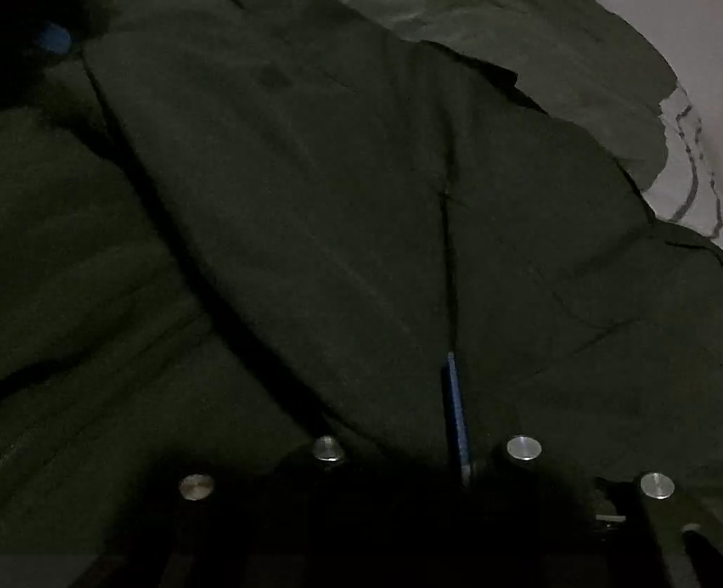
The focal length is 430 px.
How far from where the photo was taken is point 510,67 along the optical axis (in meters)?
0.395

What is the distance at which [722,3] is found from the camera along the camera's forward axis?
0.562 meters

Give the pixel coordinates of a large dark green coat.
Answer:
(355,173)

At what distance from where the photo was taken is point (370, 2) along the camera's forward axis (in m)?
0.390

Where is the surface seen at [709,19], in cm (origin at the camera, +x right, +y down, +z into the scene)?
(80.1, -64.9, 60.8)

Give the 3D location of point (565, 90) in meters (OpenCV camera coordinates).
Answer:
(0.227, -0.231, 0.410)

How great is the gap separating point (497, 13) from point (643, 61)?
1.664ft

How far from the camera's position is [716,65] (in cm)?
65.7

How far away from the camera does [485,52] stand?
394 millimetres

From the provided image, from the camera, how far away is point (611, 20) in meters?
0.723

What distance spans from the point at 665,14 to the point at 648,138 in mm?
633

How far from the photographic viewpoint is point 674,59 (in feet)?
2.362

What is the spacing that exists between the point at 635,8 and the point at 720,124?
1.189ft

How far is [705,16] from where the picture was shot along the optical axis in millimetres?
610
